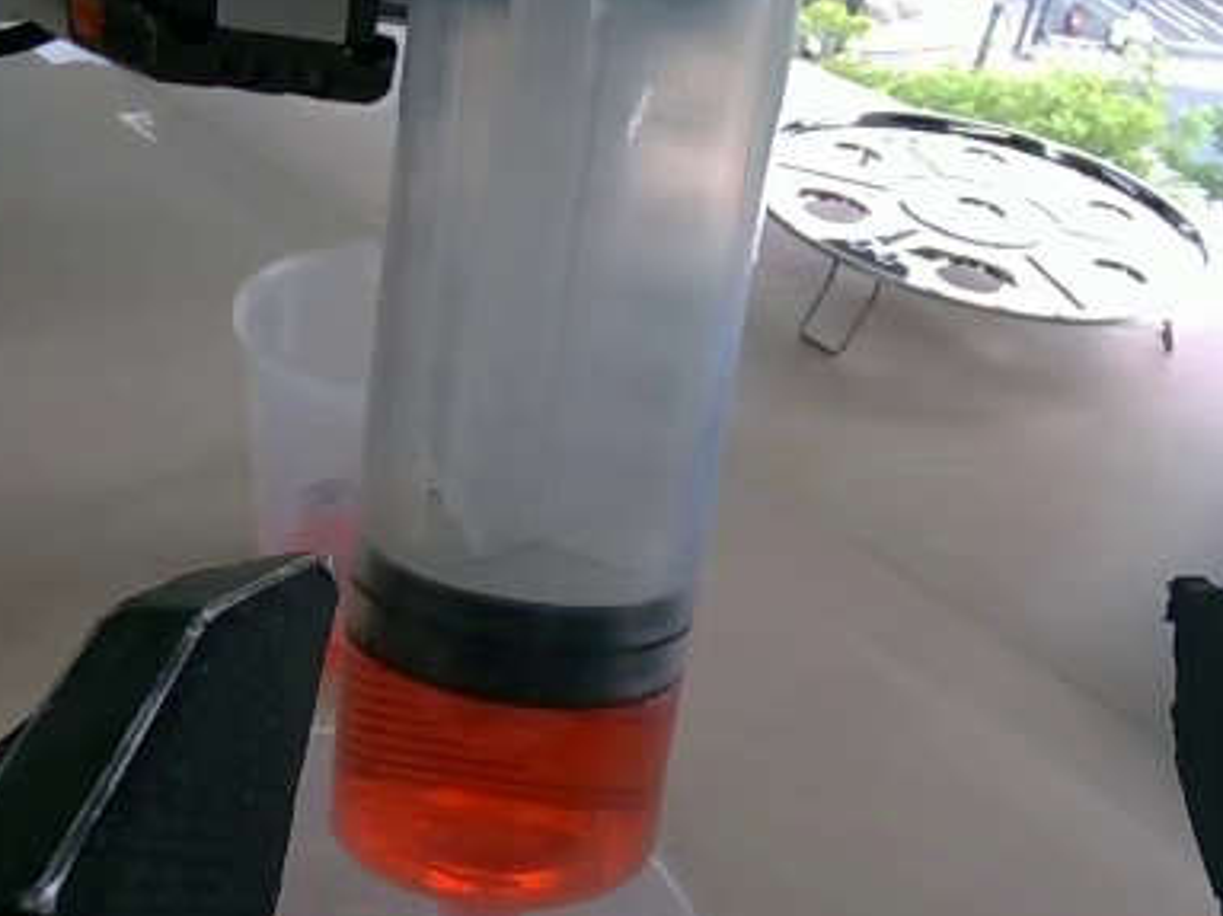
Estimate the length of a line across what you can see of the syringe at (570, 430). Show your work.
Physical size ≈ 3.6 cm
Endpoints: (372, 399), (719, 454)
Apparent size = √((719 - 372)² + (454 - 399)²) = 351 px
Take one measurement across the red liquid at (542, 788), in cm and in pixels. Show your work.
Physical size ≈ 3.6 cm
Endpoints: (340, 761), (660, 805)
Apparent size = √((660 - 340)² + (805 - 761)²) = 323 px
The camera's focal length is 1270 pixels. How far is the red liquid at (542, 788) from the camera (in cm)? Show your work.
Depth = focal length × physical size / apparent size = 1270 × 3.6 / 323 = 14.2 cm
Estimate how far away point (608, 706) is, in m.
0.133
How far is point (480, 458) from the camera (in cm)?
12.5
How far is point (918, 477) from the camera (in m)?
0.418
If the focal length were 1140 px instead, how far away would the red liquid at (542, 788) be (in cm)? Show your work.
Depth = focal length × physical size / apparent size = 1140 × 3.6 / 323 = 12.7 cm
